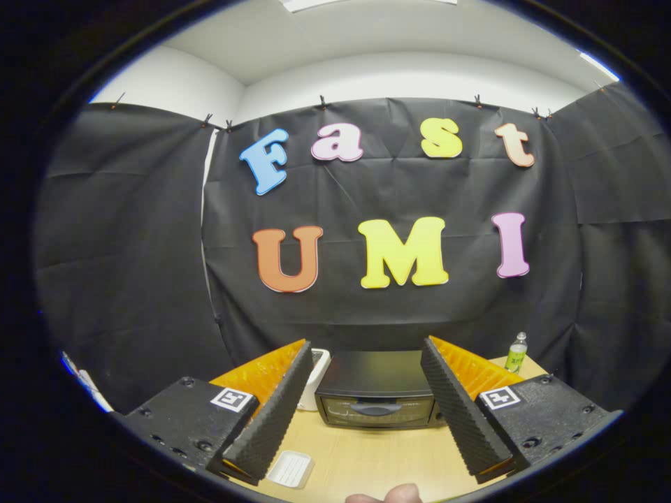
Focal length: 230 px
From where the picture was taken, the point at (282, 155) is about 944 mm away.
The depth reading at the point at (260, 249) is 939 mm.
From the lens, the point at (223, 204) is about 974 mm away.
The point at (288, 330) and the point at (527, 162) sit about 1399 mm from each other.
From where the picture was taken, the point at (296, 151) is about 933 mm away.
